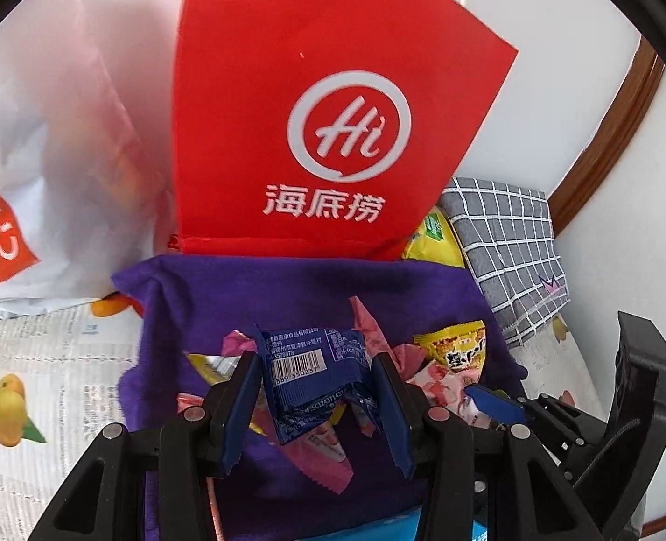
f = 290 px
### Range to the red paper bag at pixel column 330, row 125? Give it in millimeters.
163 mm

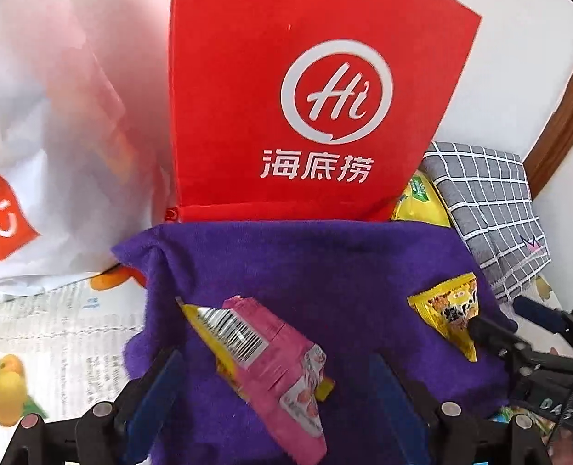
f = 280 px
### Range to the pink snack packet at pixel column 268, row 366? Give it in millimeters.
122 mm

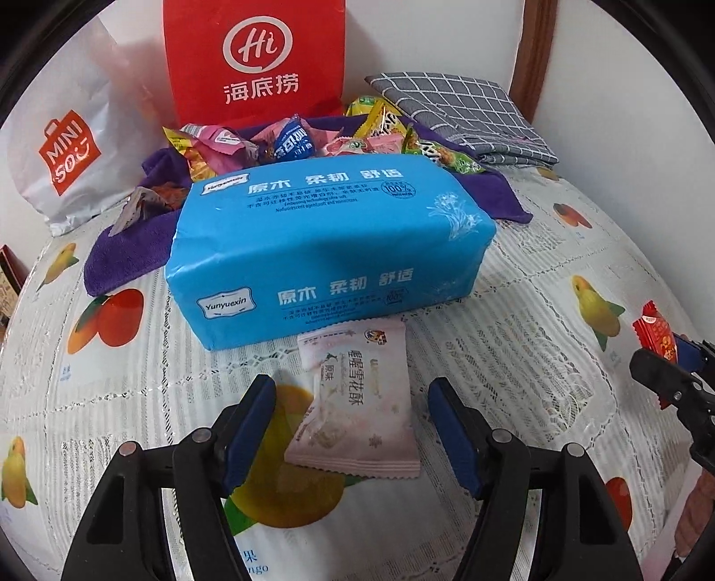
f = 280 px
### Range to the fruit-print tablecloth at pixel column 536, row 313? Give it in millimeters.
153 mm

